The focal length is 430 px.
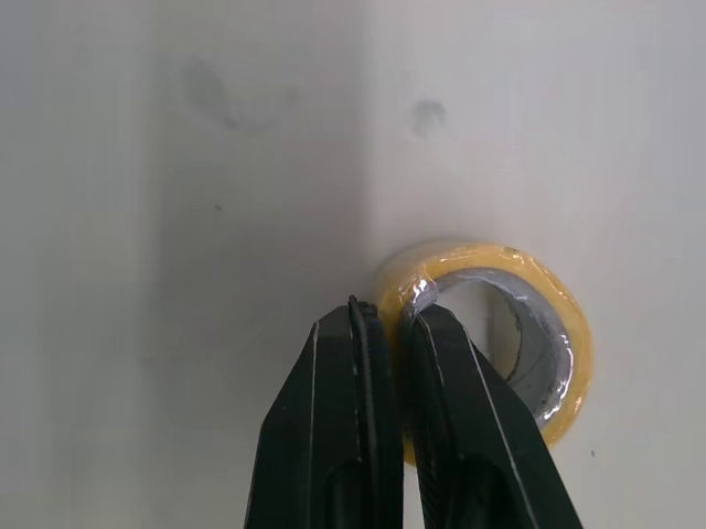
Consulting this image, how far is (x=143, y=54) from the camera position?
0.310 ft

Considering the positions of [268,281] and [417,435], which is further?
[268,281]

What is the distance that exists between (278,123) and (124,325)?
0.059 metres

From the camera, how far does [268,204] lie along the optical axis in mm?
100

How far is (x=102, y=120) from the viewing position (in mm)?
96

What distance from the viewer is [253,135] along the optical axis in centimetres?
9.8

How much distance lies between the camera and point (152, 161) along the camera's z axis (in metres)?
0.097

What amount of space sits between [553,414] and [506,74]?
0.078 m

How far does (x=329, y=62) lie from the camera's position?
98 mm

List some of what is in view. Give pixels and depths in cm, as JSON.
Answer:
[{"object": "yellow tape roll", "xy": [552, 332], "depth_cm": 8.9}]

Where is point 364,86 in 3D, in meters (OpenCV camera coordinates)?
(0.003, -0.041, 0.100)

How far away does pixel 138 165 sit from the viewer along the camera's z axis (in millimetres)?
97

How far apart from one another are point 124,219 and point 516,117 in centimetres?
9.5

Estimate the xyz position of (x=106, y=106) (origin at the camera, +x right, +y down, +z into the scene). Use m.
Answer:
(-0.055, -0.036, 0.095)

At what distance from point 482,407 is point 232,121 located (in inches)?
3.11

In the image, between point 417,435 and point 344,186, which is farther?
point 344,186

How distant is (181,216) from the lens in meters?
0.099
